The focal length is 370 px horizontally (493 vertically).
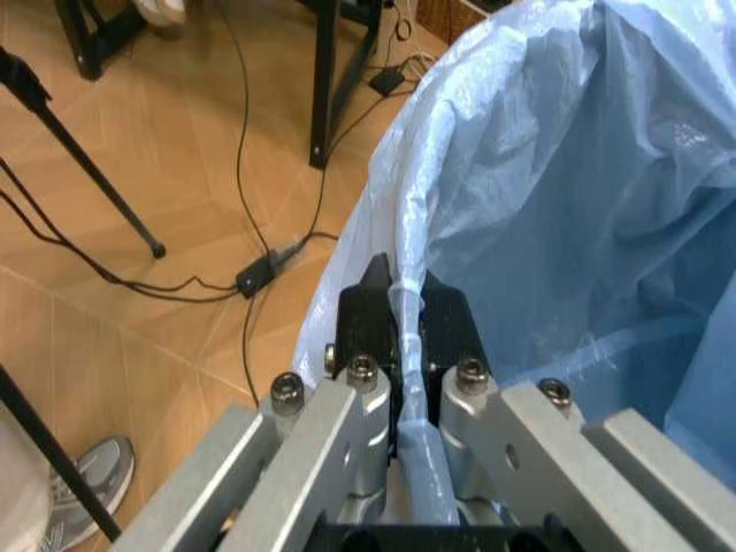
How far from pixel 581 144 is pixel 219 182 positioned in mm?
1164

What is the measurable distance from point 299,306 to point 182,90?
2.797ft

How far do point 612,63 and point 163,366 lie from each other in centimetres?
92.9

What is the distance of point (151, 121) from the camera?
4.104 feet

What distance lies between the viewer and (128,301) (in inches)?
36.01

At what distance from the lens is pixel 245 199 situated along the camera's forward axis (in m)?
1.146

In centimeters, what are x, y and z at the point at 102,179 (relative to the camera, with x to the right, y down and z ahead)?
(-53.8, -15.2, 75.1)

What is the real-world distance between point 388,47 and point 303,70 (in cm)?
46.3

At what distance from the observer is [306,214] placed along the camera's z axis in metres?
1.158

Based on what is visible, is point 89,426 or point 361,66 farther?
point 361,66

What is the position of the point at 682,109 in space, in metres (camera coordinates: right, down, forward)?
(0.115, -0.046, 0.133)

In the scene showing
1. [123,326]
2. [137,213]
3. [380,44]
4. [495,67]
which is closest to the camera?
[495,67]

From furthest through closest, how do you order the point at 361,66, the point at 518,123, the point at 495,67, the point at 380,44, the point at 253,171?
the point at 380,44 > the point at 361,66 > the point at 253,171 > the point at 518,123 > the point at 495,67

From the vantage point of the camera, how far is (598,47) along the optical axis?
0.442 feet

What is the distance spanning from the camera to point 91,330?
861 millimetres

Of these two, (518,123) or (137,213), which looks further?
(137,213)

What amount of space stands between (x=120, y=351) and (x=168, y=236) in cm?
28.3

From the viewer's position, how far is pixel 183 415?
80.4cm

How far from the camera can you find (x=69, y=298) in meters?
0.890

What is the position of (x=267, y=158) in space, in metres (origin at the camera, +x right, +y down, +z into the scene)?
(-0.334, -0.307, 1.257)

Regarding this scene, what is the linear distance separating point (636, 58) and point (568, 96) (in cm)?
2.2

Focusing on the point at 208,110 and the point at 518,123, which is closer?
the point at 518,123

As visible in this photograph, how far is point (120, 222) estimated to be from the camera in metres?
1.026
